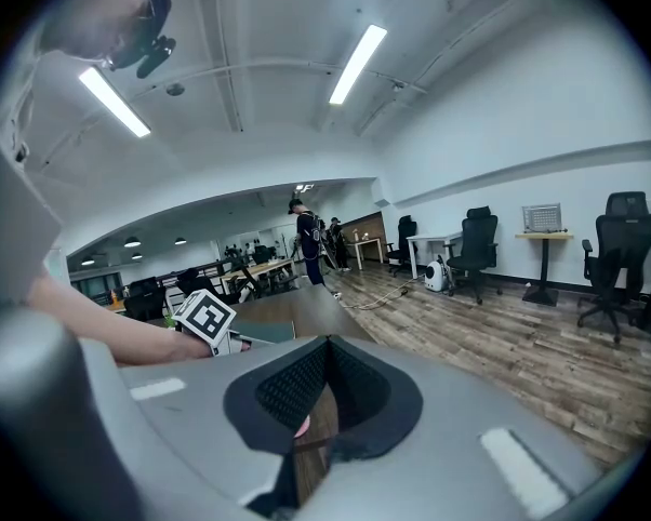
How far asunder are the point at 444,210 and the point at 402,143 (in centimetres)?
141.7

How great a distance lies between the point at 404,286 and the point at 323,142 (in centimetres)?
303.7

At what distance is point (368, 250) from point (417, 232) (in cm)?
194.4

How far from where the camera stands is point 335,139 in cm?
280.2

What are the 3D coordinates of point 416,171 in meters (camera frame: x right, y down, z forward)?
(1.545, -1.510, 2.325)

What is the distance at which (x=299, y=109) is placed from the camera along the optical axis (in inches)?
87.20

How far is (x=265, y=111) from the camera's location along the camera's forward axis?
6.901ft

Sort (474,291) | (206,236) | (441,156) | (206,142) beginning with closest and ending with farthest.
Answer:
1. (474,291)
2. (441,156)
3. (206,142)
4. (206,236)

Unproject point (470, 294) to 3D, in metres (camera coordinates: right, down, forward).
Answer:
(1.762, 0.430, 1.565)

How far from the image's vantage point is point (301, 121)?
8.358ft

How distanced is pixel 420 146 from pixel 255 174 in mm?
2796

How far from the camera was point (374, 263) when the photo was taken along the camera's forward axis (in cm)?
440.1

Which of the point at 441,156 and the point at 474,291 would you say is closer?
the point at 474,291

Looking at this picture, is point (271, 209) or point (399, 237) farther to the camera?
point (271, 209)

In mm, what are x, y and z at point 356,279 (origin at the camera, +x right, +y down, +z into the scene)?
(644, 399, 3367)

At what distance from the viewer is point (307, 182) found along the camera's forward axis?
2.801 metres

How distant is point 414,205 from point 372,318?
2244mm

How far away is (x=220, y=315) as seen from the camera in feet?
0.727

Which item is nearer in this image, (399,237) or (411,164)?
(411,164)

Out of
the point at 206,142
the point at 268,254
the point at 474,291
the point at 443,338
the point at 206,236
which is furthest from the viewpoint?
the point at 206,236

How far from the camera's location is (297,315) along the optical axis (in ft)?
1.906

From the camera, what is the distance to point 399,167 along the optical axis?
263.6 cm

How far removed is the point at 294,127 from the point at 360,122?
4.296 feet
